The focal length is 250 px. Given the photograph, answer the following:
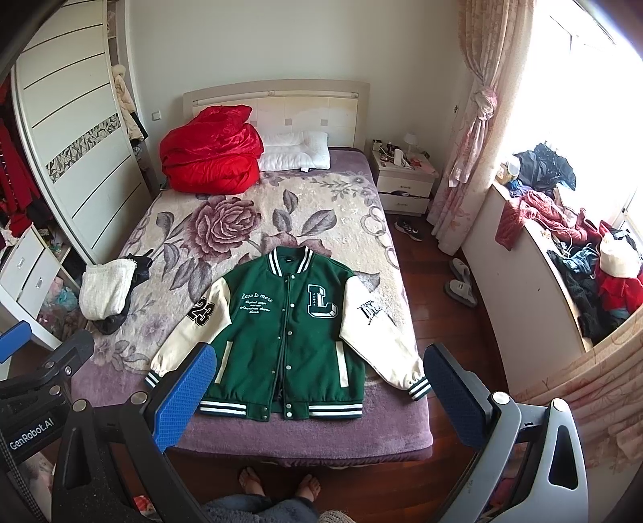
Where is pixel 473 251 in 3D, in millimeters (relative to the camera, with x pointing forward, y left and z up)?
(1597, -1126, 162)

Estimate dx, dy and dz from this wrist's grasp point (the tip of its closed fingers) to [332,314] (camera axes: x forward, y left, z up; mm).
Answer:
(797, -40, -117)

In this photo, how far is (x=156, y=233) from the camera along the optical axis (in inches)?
46.76

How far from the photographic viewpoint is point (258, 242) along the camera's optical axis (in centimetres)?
116.8

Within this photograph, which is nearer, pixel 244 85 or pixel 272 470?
pixel 272 470

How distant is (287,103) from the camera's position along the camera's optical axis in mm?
1548

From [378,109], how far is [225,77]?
4.101 ft

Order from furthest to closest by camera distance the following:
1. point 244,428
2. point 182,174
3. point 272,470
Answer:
point 182,174 > point 272,470 > point 244,428

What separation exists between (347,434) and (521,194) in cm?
164.8

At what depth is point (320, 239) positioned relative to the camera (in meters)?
1.194

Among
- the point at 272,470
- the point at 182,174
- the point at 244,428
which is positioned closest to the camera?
the point at 244,428

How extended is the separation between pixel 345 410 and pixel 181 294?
0.812 metres

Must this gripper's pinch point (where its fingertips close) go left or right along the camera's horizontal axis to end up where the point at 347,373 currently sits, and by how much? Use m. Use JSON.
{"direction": "right", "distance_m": 0.085}

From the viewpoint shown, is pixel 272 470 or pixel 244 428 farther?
pixel 272 470

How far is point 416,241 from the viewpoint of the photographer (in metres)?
1.834

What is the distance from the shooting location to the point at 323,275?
3.367 ft

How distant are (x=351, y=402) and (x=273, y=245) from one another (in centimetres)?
77.7

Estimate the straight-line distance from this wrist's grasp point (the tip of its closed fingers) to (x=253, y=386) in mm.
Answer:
722

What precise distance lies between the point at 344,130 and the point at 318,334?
162.1 cm

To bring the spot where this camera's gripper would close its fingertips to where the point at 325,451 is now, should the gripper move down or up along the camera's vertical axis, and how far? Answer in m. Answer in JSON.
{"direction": "down", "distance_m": 0.507}

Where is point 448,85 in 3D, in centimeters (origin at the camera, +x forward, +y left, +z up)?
(141.3, -105.4, 155.8)

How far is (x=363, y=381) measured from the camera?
742 millimetres

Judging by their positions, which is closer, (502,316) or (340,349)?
(340,349)

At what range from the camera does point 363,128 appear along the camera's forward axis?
1.729m

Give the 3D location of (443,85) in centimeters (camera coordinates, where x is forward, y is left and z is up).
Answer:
(142.1, -99.8, 154.4)

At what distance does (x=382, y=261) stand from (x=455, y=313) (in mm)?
760

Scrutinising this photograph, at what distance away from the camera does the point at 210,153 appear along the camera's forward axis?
124.3 cm
